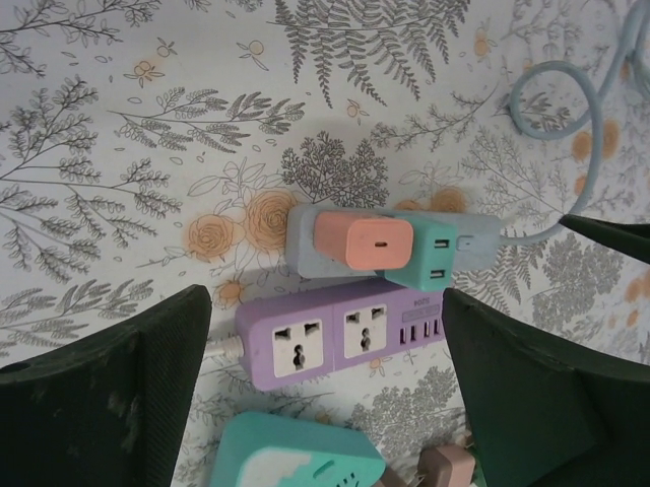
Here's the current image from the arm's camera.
Which way should I jog the tool to line it up with the teal plug at (x=267, y=450), left or right? Left
from the fingertips, is the purple socket strip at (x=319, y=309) under 4 cm away No
